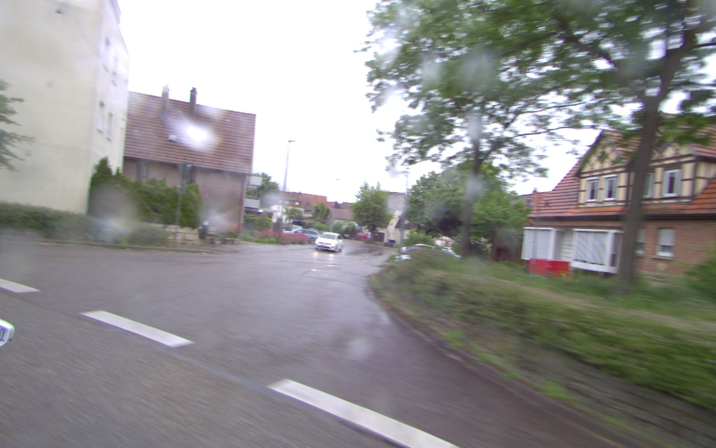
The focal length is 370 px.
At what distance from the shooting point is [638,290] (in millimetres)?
5739

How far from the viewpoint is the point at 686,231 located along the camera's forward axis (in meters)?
17.1

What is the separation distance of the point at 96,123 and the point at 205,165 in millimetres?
12539

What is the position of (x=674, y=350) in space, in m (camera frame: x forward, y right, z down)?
(3.12, 2.66, 0.95)

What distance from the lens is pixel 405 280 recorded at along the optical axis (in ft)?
27.1

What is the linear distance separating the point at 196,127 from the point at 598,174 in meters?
29.6

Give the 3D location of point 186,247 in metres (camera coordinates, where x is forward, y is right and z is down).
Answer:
(16.48, -7.76, 0.57)

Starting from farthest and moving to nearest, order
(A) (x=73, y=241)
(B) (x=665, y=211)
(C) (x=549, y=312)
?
(B) (x=665, y=211), (A) (x=73, y=241), (C) (x=549, y=312)

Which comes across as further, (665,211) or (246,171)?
(246,171)

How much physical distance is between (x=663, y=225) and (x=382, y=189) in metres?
49.7

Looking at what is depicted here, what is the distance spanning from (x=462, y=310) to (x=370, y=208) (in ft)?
200

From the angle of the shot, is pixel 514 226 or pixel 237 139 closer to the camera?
pixel 237 139

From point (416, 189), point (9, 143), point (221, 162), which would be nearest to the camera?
point (9, 143)

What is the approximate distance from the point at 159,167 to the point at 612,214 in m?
30.3

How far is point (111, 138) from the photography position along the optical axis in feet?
63.7

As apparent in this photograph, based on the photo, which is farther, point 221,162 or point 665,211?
point 221,162

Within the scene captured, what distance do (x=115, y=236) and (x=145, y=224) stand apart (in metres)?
1.79

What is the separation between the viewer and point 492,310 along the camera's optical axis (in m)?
4.88

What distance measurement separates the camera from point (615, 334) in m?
3.51

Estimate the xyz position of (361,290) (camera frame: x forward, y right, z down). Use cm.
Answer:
(1051, 5, 155)

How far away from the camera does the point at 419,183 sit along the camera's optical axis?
6004 centimetres

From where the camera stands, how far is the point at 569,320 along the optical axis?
3930 millimetres

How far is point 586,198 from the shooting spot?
23.3 meters
